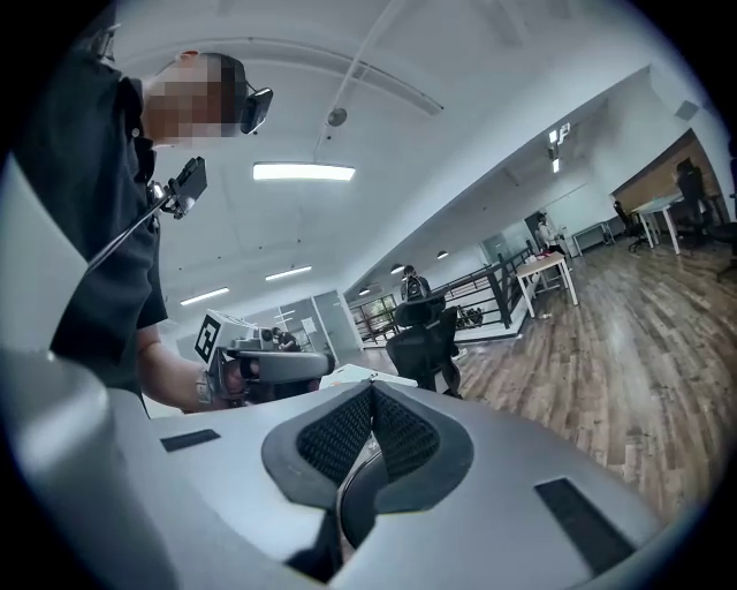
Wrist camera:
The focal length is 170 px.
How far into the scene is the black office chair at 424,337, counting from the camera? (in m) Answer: About 0.914 m.
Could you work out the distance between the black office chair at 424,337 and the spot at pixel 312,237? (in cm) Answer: It comes to 406.4 cm.
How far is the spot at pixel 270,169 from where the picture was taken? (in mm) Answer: About 1333 mm from the camera.
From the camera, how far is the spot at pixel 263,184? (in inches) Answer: That's 85.5 in.
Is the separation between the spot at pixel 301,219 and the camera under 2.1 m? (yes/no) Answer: No
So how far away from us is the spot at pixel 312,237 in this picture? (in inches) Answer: The camera is 164.3 in from the spot at pixel 312,237.
